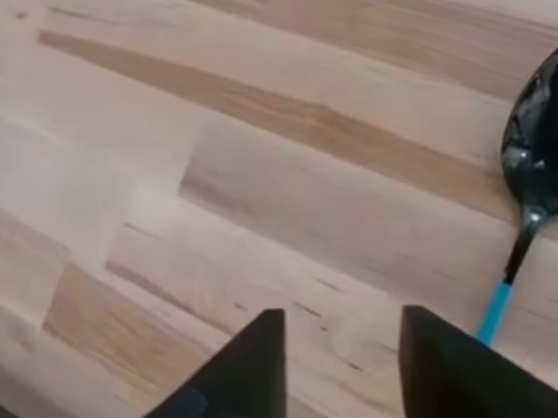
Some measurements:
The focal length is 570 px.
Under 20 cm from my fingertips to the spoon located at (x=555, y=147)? yes
